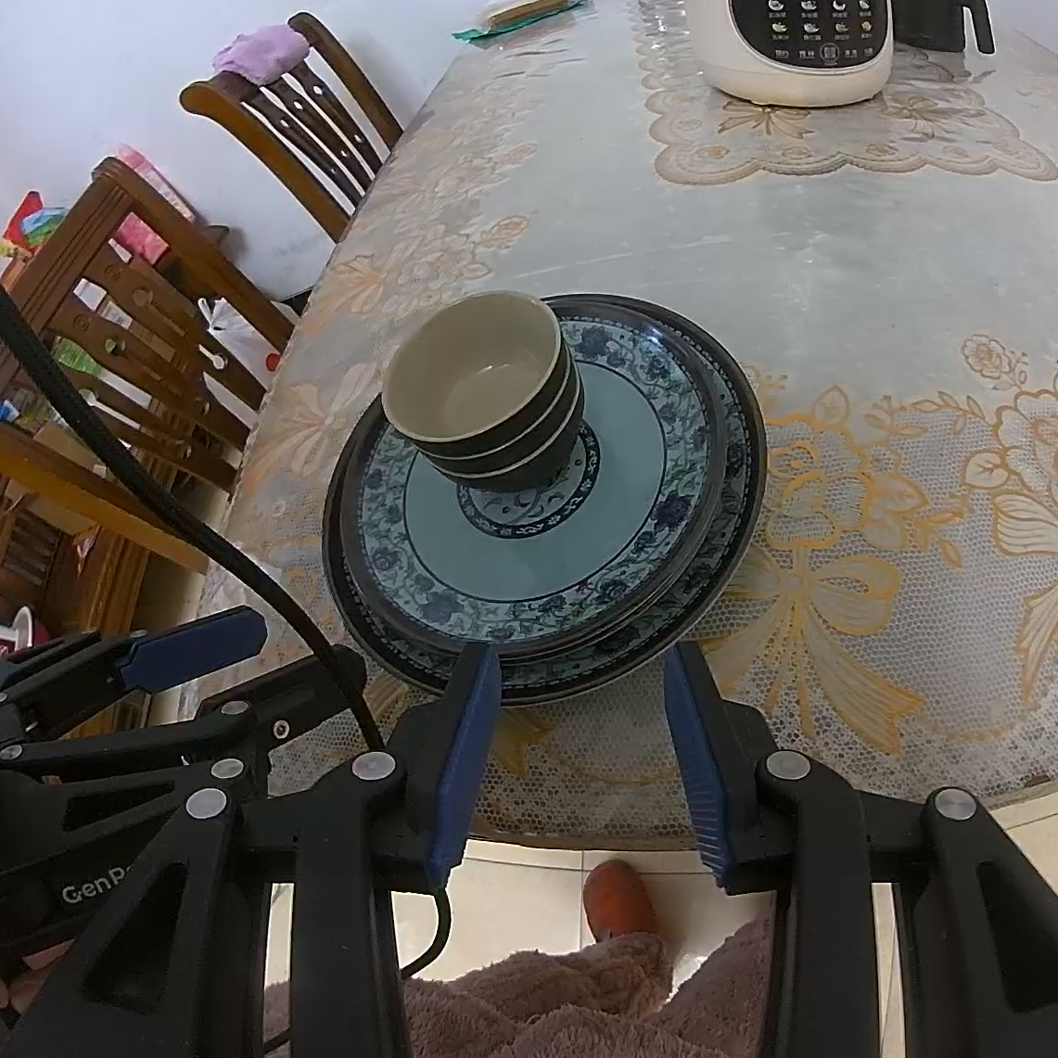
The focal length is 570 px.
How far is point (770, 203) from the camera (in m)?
0.273
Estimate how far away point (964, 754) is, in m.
0.136
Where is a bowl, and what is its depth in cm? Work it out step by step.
Location: (489, 363)
Opposite edges: (405, 435), (552, 313)
Size in the image = sqrt((552 - 405)^2 + (435 - 313)^2) = 191 px
True size ≈ 5.8 cm
Distance from the camera = focal length * true size / size in the image = 570 * 5.8 / 191 = 17.3 cm
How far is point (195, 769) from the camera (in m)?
0.080
